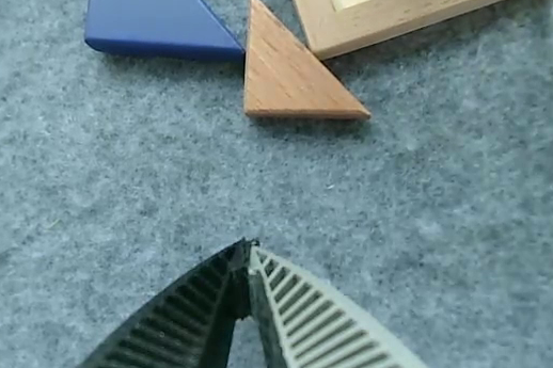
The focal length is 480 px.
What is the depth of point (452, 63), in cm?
13.4
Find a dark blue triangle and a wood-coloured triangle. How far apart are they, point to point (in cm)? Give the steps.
Dark blue triangle: pixel (153, 3), depth ~ 13.7 cm
Wood-coloured triangle: pixel (285, 73), depth ~ 13.0 cm
Difference across the image ~ 4.3 cm
Depth difference = 13.7 - 13.0 = 0.7 cm
Distance = sqrt(difference across the image**2 + depth difference**2) = sqrt(4.3**2 + 0.7**2) = 4.4 cm
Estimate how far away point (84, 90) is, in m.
0.147
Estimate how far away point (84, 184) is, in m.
0.145
